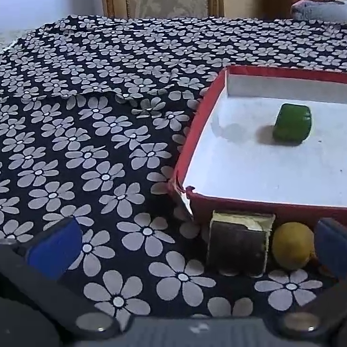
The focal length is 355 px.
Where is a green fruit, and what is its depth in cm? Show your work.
Pixel: (292, 123)
Opposite edges: (290, 145), (294, 104)
Apparent size = sqrt((294 - 290)^2 + (145 - 104)^2) = 41 px
Physical size: about 3.5 cm
Depth = focal length * physical size / apparent size = 355 * 3.5 / 41 = 30.3 cm
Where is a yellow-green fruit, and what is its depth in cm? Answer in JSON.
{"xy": [292, 245], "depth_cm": 18.9}
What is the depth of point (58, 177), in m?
0.274
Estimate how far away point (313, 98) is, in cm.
35.7
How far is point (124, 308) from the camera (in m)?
0.168
